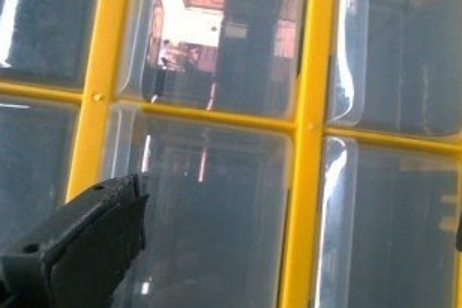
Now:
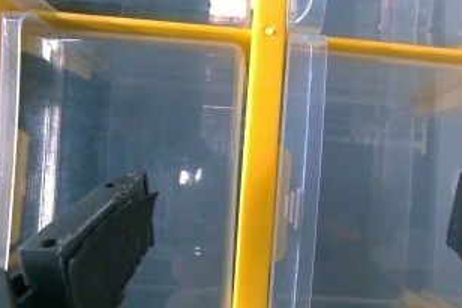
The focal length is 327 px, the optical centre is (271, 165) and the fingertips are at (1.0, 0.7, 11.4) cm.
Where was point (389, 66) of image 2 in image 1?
[201, 128]
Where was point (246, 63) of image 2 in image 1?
[77, 122]
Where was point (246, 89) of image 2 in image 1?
[74, 141]
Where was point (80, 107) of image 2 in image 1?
out of view
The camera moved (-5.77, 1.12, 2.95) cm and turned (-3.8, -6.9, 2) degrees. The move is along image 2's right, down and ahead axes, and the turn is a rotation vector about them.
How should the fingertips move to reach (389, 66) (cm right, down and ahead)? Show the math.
Same point in image 1: (201, 128)
Lens distortion: small
Corrected for the turn = (201, 128) rotated by (3.8, 6.9, -2) degrees = (239, 108)
Parallax in x = 239 - 389 = -150 px
Pixels from centre = 239 - 271 = -32 px
Depth = (focal length × move right - pixels from centre × move ahead) / parallax = (327 × (-5.77) - (-32) × 2.95) / (-150) = (-1886.79 - (-94.4)) / (-150) = -1792.39 / (-150) = 11.9 cm
Right of the camera = (x - centre x) × depth / focal length = (389 - 271) × 11.9 / 327 = 4.3 cm
Down from the camera = (y - centre y) × depth / focal length = (66 - 165) × 11.9 / 327 = -3.6 cm
From the fingertips = (right, down, depth) - fingertips = (4.3, -3.6, 11.9) - (1.0, 0.7, 11.4) = (3.3, -4.3, 0.5) cm
Is that point where the fingertips would close? no
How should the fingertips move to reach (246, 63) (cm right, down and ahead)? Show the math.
Same point in image 1: (77, 122)
Lens distortion: small
Corrected for the turn = (77, 122) rotated by (3.8, 6.9, -2) degrees = (124, 109)
Parallax in x = 124 - 246 = -122 px
Pixels from centre = 124 - 271 = -147 px
Depth = (focal length × move right - pixels from centre × move ahead) / parallax = (327 × (-5.77) - (-147) × 2.95) / (-122) = (-1886.79 - (-433.65)) / (-122) = -1453.14 / (-122) = 11.9 cm
Right of the camera = (x - centre x) × depth / focal length = (246 - 271) × 11.9 / 327 = -0.9 cm
Down from the camera = (y - centre y) × depth / focal length = (63 - 165) × 11.9 / 327 = -3.7 cm
From the fingertips = (right, down, depth) - fingertips = (-0.9, -3.7, 11.9) - (1.0, 0.7, 11.4) = (-1.9, -4.4, 0.5) cm
Is that point where the fingertips would close? no
